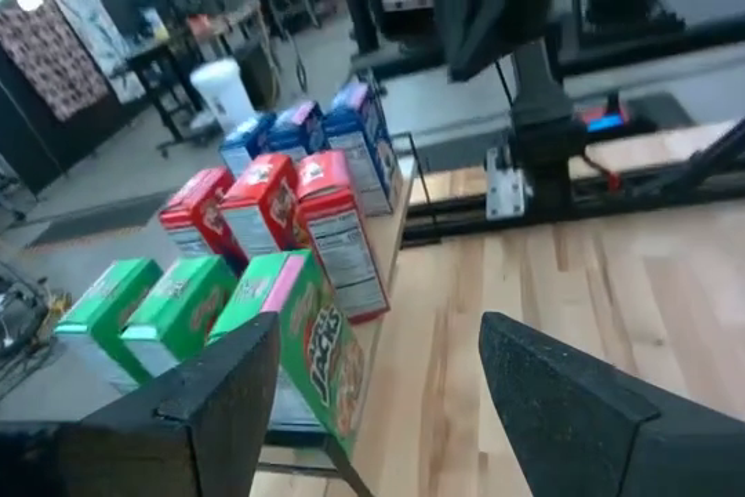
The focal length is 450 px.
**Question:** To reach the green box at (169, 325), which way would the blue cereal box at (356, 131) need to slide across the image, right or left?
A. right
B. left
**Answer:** B

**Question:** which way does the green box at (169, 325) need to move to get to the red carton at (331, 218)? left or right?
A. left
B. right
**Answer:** B

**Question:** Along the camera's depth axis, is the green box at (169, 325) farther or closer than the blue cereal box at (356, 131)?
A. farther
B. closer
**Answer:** B

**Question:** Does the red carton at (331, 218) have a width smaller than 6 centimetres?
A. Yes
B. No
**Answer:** A

